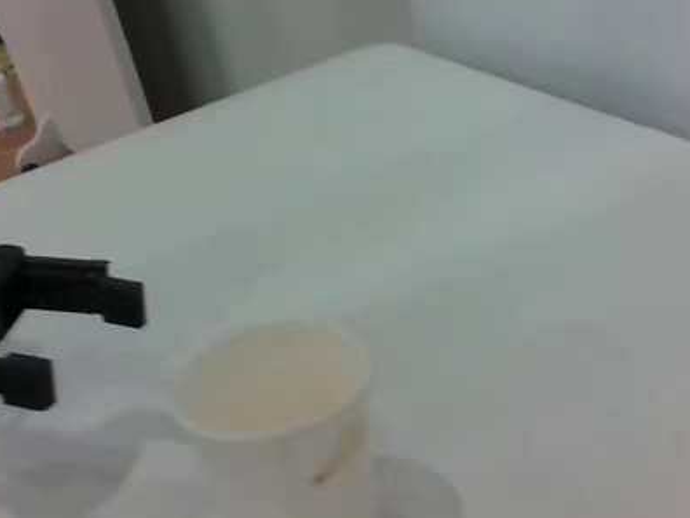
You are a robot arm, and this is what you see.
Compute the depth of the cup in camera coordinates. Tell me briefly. 357 mm from the camera.
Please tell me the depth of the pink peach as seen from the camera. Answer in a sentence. This image doesn't seem to have a pink peach in it.
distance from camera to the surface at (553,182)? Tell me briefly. Estimated at 654 mm.
